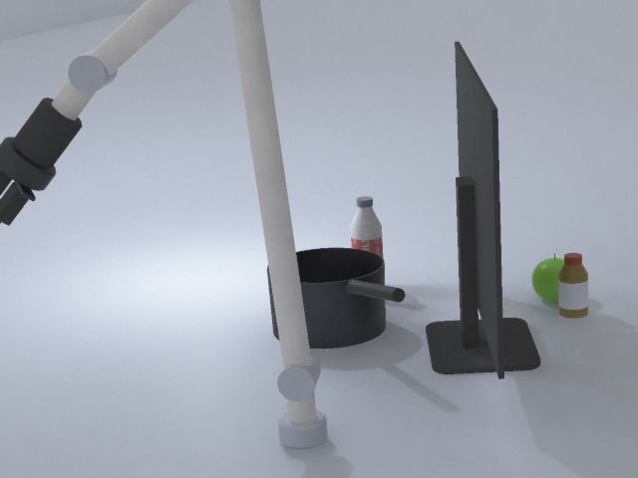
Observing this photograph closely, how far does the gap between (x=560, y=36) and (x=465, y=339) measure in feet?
11.260

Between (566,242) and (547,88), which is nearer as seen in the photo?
(566,242)

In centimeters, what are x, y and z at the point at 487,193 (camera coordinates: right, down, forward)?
(23.7, -6.4, 193.0)

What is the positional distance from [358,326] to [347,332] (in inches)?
0.84

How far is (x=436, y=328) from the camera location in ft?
7.567

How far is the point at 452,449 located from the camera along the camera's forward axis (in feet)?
6.152

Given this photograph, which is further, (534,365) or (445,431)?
(534,365)

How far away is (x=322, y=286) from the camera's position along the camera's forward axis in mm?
2239

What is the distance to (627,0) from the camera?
20.850 feet

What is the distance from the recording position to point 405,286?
255.9cm

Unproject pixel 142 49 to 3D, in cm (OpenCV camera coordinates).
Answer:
(-74.2, -79.6, 577.1)

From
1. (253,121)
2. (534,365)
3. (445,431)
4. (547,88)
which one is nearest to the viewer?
(253,121)

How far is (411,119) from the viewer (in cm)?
404.1

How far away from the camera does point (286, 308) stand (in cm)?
185.9

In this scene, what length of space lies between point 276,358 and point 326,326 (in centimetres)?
9.7

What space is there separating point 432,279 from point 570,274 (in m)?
0.340

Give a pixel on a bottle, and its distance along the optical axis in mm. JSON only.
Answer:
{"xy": [573, 287], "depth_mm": 2326}

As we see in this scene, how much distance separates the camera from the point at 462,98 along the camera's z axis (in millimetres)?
2306
